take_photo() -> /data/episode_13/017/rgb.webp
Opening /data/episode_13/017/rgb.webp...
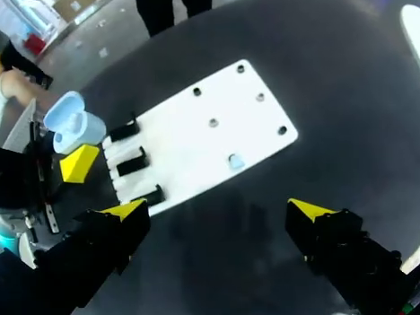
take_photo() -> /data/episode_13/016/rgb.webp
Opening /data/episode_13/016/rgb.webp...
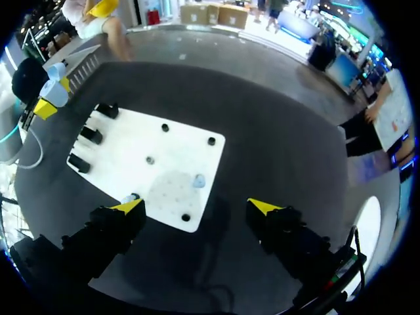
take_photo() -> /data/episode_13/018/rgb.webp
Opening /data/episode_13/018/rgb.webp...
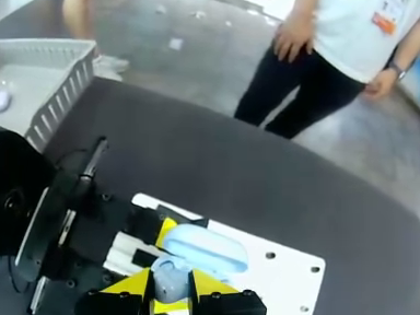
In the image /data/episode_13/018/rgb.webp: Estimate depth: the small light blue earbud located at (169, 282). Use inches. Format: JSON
{"result_in": 4.3}
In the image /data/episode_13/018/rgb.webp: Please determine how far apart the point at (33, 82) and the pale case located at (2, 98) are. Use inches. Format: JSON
{"result_in": 3.0}
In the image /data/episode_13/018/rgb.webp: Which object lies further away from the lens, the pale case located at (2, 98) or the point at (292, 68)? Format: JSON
{"result": "point at (292, 68)"}
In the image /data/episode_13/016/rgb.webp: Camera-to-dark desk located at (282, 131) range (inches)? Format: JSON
{"result_in": 9.6}
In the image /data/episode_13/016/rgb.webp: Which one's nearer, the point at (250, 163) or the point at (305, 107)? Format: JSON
{"result": "point at (250, 163)"}
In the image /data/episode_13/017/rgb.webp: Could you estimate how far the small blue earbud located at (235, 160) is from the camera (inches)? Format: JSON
{"result_in": 9.2}
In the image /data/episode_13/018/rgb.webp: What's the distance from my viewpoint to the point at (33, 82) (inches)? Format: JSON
{"result_in": 14.2}
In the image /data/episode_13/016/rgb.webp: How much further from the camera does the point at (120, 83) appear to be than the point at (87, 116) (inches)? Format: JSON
{"result_in": 1.4}
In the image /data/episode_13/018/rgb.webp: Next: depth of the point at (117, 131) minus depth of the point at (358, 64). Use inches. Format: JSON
{"result_in": -6.8}
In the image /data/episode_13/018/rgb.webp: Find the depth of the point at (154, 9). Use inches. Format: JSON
{"result_in": 76.6}
